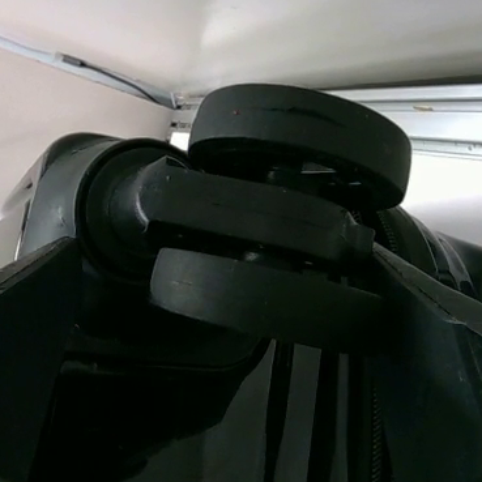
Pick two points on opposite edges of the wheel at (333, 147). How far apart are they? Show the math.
Actual size ≈ 4.9 cm
Opposite edges: (195, 116), (410, 165)
Size in pixels = √((410 − 195)² + (165 − 116)²) = 221 px
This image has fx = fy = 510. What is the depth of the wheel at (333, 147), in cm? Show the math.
Distance = focal length × actual size / size in pixels = 510 × 4.9 / 221 = 11.3 cm
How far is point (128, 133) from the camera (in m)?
0.834
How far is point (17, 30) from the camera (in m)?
0.730
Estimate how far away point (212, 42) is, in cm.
55.0
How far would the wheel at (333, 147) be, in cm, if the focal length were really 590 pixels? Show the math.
Distance = focal length × actual size / size in pixels = 590 × 4.9 / 221 = 13.1 cm
